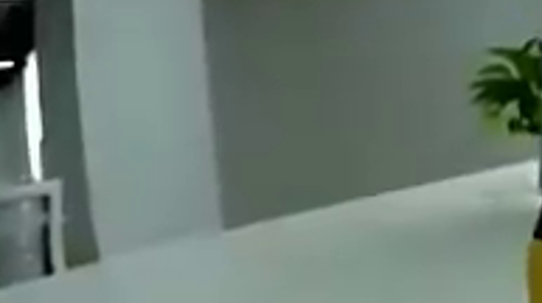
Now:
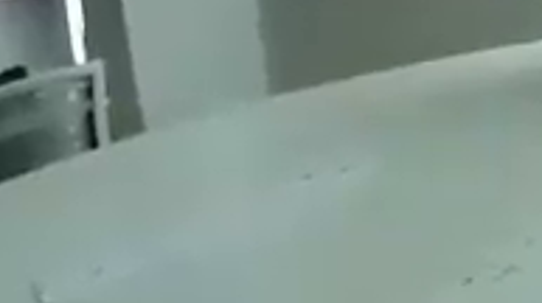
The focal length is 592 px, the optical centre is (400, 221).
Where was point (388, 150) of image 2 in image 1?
[337, 300]
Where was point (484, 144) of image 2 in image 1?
[429, 296]
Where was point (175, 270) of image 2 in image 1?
out of view
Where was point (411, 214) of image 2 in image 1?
out of view
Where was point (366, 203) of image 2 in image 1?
out of view
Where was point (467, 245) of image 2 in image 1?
out of view
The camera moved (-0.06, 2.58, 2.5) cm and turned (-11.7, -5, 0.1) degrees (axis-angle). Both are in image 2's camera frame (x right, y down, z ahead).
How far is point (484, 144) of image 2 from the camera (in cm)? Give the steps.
Same point in image 1: (429, 296)
Lens distortion: small
With the camera's turn undone = (429, 296) rotated by (11.7, 5, -0.1) degrees = (481, 175)
Shift in y = 175 − 144 = 31 px
Pixels from centre = 175 − 221 = -46 px
Depth = (focal length × move down − pixels from centre × move ahead) ÷ shift = (592 × 2.58 − (-46) × 2.5) ÷ 31 = (1527.36 − (-115)) ÷ 31 = 1642.36 ÷ 31 = 53.0 cm
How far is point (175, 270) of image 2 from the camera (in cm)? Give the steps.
Same point in image 1: out of view, so can't triangulate
Estimated depth ≈ 34.3 cm
